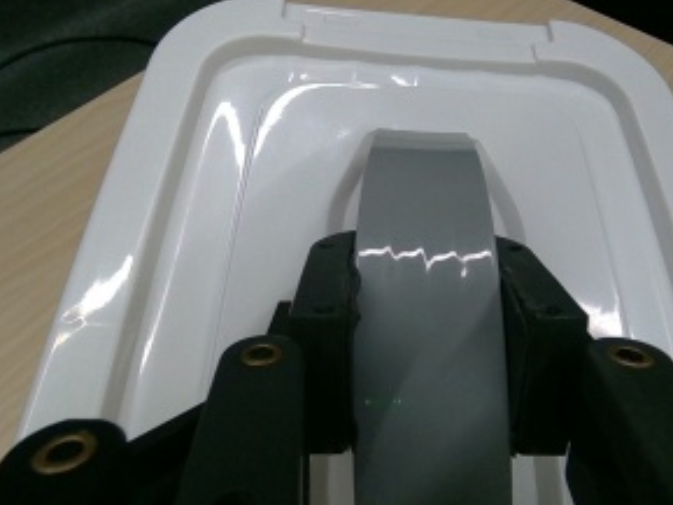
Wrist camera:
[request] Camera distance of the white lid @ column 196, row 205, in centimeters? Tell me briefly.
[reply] Approximately 14.7 cm.
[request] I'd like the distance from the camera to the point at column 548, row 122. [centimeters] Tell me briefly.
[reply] It's roughly 16.9 cm from the lens.
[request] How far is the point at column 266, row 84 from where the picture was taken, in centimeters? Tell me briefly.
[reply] It's 17.5 cm away.
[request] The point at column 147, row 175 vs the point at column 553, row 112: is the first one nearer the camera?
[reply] yes
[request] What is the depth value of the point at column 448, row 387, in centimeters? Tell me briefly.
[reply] Depth: 8.1 cm.
